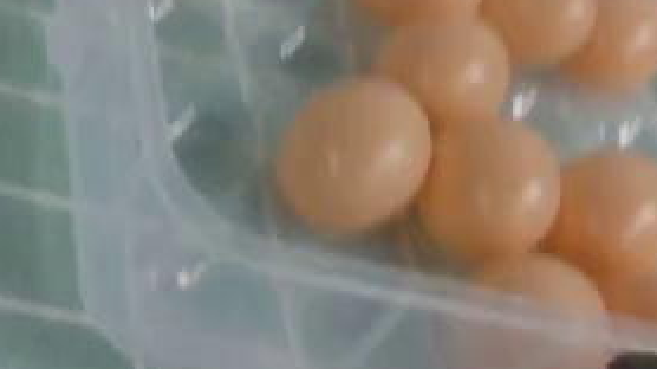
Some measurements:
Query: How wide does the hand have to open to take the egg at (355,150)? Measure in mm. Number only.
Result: 48
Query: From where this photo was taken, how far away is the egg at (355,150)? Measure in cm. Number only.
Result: 39.6
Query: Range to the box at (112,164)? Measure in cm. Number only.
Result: 35.1
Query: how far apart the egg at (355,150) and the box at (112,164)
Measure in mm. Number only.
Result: 79
